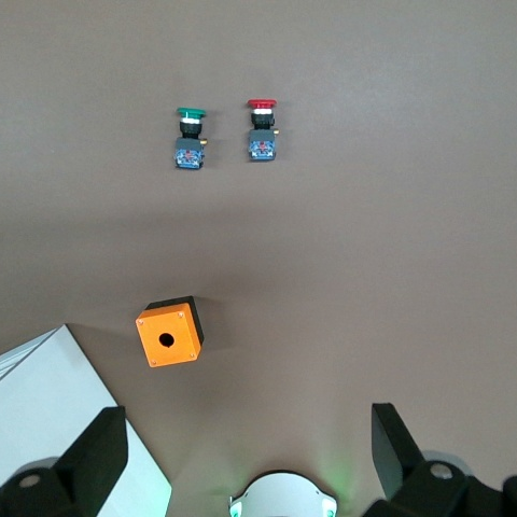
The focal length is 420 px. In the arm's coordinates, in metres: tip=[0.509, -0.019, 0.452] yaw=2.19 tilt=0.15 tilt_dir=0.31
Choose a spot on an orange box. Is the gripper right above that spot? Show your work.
Orange box: pixel (168, 325)
Spot straight below the gripper: (280, 220)
Error right in the picture ≈ -0.157 m
Error up in the picture ≈ -0.138 m
Picture right, in the arm's axes = (cos(yaw), sin(yaw)) = (cos(2.19), sin(2.19)) = (-0.580, 0.814)
Picture up, in the arm's axes = (-sin(yaw), cos(yaw)) = (-0.814, -0.580)
Move = error right × picture right + error up × picture up = -0.157 × (-0.580, 0.814) + (-0.138) × (-0.814, -0.580) = (0.203, -0.048) m
Target = tip + move = (0.509, -0.019) + (0.203, -0.048) = (0.712, -0.067) m
Length of the move = √(0.203² + (-0.048)²) = 0.209 m
Lined up (within 0.02 m)? 0.209 ≥ 0.02, so no
